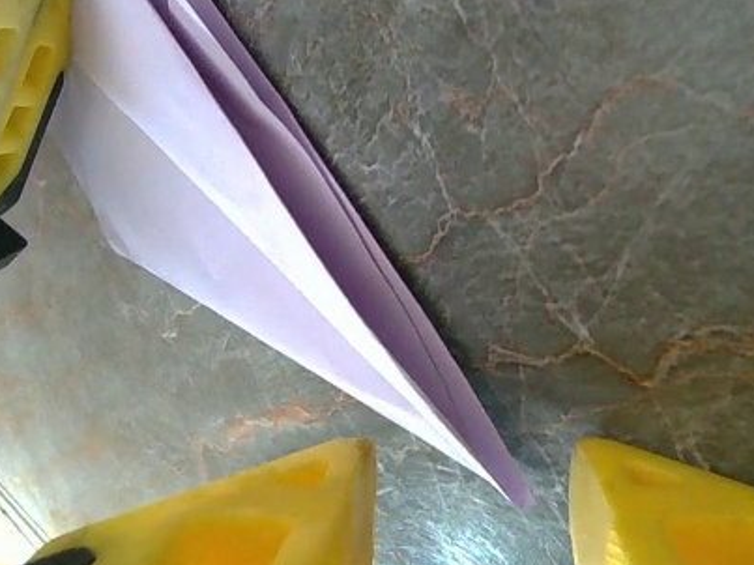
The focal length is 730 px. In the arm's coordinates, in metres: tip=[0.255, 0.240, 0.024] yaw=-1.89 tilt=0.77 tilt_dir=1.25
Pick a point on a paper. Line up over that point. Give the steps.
Paper: at (208, 186)
Where the gripper would land: (522, 439)
Offset right in the picture ≈ -0.074 m
Offset up in the picture ≈ 0.016 m
Picture right, in the arm's axes = (cos(yaw), sin(yaw)) = (cos(-1.89), sin(-1.89)) = (-0.314, -0.949)
Picture up, in the arm's axes = (-sin(yaw), cos(yaw)) = (0.949, -0.314)
Move = offset right × picture right + offset up × picture up = -0.074 × (-0.314, -0.949) + 0.016 × (0.949, -0.314) = (0.038, 0.065) m
Target = tip + move = (0.255, 0.240) + (0.038, 0.065) = (0.293, 0.305) m
Distance to move = √(0.038² + 0.065²) = 0.075 m
Lined up already (within 0.02 m)? 0.075 ≥ 0.02, so no
